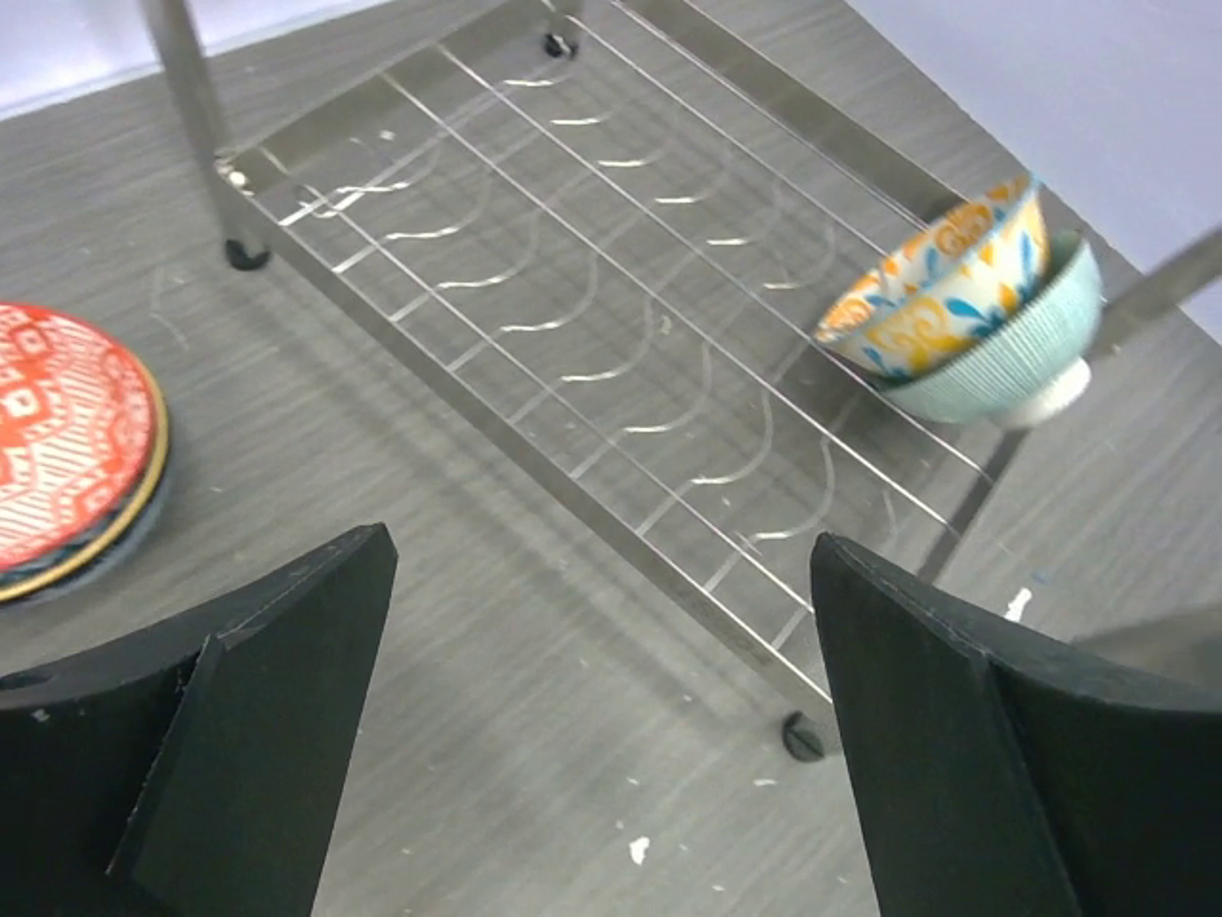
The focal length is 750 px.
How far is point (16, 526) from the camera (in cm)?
29.4
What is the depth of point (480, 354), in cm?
40.6
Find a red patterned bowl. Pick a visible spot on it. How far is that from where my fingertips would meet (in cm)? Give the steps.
Where the fingertips would meet: pixel (600, 547), depth ≈ 14.9 cm
Red patterned bowl: pixel (60, 451), depth ≈ 31.1 cm
Forward = object depth − fingertip depth = 31.1 − 14.9 = 16.2 cm
Right of the fingertips ≈ -23.0 cm
Down from the fingertips ≈ -2.1 cm
Straight-line distance = √(forward² + right² + down²) = √(16.2² + (-23.0)² + (-2.1)²) = 28.2 cm
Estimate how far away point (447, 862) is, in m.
0.305
